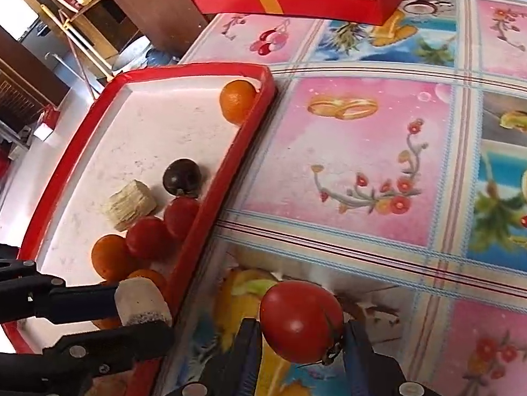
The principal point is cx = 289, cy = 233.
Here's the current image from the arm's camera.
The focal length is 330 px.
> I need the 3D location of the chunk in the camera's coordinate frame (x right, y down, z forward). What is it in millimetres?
-72, 26, 136
